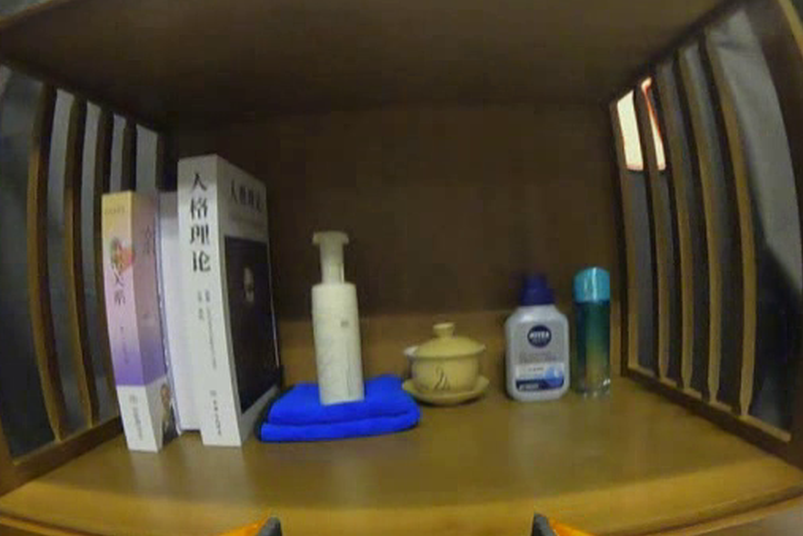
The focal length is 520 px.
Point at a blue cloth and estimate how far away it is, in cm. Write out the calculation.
Position in the image: (382, 414)
Endpoints: (264, 418), (414, 401)
Apparent size = √((414 - 264)² + (418 - 401)²) = 151 px
Real size ≈ 12.7 cm
Depth = focal length × real size / apparent size = 520 × 12.7 / 151 = 43.7 cm
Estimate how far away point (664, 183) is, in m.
0.452
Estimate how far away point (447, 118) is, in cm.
55.8
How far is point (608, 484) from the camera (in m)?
0.293
